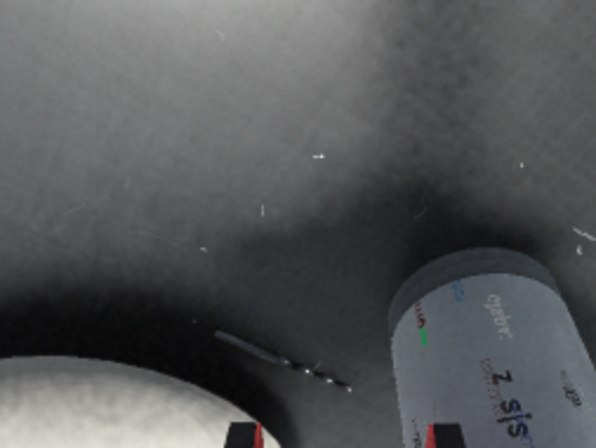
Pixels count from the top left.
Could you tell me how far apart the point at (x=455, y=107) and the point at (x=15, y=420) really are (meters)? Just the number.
0.230
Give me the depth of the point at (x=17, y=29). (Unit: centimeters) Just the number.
18.7
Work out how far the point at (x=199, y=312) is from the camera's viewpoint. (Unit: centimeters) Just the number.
24.8
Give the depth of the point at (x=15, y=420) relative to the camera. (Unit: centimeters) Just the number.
28.2
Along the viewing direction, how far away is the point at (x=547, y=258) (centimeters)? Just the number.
23.1
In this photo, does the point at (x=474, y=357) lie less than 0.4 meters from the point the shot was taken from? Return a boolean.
True
